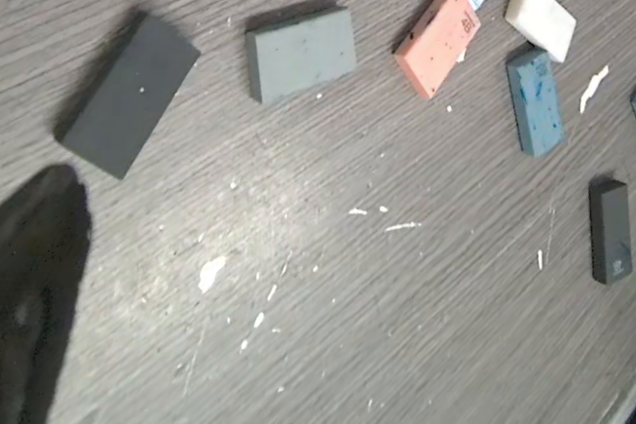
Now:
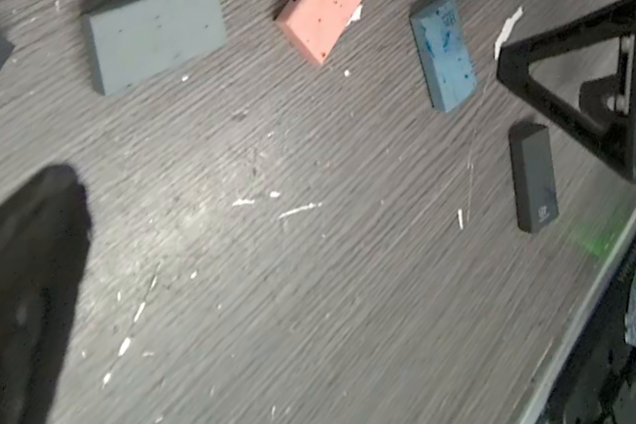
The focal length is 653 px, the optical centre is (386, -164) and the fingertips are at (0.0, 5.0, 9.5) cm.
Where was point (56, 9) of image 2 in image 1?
[227, 25]
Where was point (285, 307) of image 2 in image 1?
[385, 312]
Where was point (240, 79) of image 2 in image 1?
[362, 102]
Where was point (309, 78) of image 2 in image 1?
[418, 109]
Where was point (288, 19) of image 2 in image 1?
[405, 54]
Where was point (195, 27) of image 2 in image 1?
[333, 53]
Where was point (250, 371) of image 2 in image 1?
[354, 364]
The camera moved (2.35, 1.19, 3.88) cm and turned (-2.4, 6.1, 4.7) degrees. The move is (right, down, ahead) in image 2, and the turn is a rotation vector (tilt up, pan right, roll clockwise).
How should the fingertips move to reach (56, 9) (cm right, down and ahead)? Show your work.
Match in image 1: (227, 25)
Lens distortion: small
With the camera's turn undone = (227, 25) rotated by (2.4, -6.1, -4.7) degrees = (169, 16)
Shift in x = 169 - 56 = 113 px
Pixels from centre = 169 - 386 = -217 px
Depth = (focal length * move right - pixels from centre * move ahead) / shift = (653 * 2.35 - (-217) * 3.88) / 113 = (1534.55 - (-841.96)) / 113 = 2376.51 / 113 = 21.0 cm
Right of the camera ~ -10.7 cm
Down from the camera ~ 5.2 cm
Offset = (right, down, depth) - fingertips = (-10.7, 5.2, 21.0) - (0.0, 5.0, 9.5) = (-10.7, 0.2, 11.5) cm
Between the fingers? no
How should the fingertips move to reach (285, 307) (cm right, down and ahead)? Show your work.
Match in image 1: (385, 312)
Lens distortion: small
With the camera's turn undone = (385, 312) rotated by (2.4, -6.1, -4.7) degrees = (353, 274)
Shift in x = 353 - 285 = 68 px
Pixels from centre = 353 - 386 = -33 px
Depth = (focal length * move right - pixels from centre * move ahead) / shift = (653 * 2.35 - (-33) * 3.88) / 68 = (1534.55 - (-128.04)) / 68 = 1662.59 / 68 = 24.4 cm
Right of the camera ~ -3.8 cm
Down from the camera ~ 16.5 cm
Offset = (right, down, depth) - fingertips = (-3.8, 16.5, 24.4) - (0.0, 5.0, 9.5) = (-3.8, 11.5, 14.9) cm
Between the fingers? no
